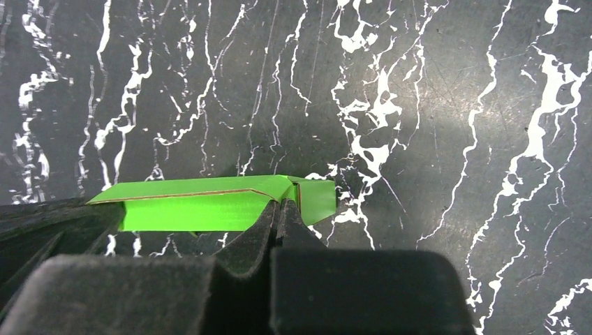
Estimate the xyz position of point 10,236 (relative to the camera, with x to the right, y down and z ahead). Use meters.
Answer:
(-0.133, 0.031, 0.139)

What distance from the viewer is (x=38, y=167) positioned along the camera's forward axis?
0.328 m

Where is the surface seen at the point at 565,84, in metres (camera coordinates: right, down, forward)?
(0.163, -0.052, 0.182)

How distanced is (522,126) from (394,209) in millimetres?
97

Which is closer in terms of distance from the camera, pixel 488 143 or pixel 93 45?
pixel 488 143

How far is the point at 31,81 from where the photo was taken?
1.019 feet

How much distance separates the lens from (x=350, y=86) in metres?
0.219

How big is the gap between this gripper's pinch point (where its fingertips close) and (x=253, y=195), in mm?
18

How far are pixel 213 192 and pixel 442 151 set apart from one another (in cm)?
15.4

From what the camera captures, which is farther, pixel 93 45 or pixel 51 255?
pixel 93 45

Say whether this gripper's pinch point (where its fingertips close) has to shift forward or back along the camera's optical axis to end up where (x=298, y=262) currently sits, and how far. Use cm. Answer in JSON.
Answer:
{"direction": "back", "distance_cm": 11.5}

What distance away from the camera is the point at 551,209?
194 mm

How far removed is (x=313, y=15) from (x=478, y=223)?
0.188 m

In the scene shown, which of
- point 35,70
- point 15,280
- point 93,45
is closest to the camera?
point 15,280

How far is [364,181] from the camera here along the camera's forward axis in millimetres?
227

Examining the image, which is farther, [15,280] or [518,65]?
[518,65]

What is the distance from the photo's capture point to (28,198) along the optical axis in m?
0.340

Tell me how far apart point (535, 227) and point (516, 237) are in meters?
0.013

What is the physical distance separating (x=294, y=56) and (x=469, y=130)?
0.438 ft

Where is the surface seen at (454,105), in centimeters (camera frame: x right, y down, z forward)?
(10.6, -4.4, 20.1)

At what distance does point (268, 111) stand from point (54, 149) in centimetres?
24.8

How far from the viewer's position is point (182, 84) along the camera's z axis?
0.259m

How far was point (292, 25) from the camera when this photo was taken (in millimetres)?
224

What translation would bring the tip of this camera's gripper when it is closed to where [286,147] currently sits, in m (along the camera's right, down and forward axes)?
(0.000, -0.036, 0.091)

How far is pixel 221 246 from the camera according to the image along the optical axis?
0.274 meters

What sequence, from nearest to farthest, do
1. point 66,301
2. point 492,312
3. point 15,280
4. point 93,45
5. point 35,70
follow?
1. point 66,301
2. point 15,280
3. point 492,312
4. point 93,45
5. point 35,70

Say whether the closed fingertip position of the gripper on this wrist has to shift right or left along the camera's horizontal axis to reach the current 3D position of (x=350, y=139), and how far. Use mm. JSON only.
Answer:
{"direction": "right", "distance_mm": 48}
